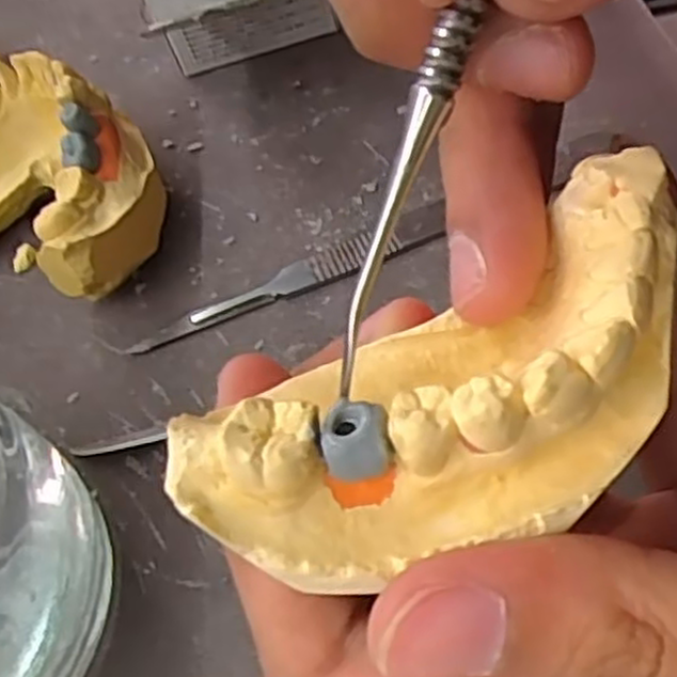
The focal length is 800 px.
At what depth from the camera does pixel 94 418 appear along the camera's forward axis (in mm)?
197

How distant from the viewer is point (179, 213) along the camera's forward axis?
0.233 m

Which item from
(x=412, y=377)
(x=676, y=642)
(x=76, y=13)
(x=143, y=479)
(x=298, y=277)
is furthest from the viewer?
(x=76, y=13)

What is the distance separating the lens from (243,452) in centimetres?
8.7

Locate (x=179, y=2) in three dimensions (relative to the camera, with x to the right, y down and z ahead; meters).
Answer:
(-0.039, -0.085, 0.203)

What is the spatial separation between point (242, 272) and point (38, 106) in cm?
7.5

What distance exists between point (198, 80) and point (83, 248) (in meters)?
0.099

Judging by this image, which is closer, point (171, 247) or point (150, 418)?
point (150, 418)

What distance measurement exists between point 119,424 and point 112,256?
4.2 cm

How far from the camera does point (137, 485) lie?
183 millimetres

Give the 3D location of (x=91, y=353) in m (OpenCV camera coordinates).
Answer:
(-0.061, 0.003, 0.210)

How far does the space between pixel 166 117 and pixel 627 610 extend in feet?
0.731

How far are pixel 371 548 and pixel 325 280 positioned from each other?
11.9cm

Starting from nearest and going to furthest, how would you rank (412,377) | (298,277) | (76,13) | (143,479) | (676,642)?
(676,642) → (412,377) → (143,479) → (298,277) → (76,13)

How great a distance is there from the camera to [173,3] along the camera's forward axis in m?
0.203

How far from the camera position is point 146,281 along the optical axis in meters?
0.220

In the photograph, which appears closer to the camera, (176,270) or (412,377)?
(412,377)

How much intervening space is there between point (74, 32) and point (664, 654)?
29.9 centimetres

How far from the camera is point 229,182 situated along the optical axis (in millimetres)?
237

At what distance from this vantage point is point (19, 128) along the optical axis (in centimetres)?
23.3

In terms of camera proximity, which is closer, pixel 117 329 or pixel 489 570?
pixel 489 570

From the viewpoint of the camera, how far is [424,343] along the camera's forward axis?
0.100 m

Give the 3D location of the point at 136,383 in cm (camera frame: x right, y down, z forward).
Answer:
(-4.8, 1.1, 20.0)
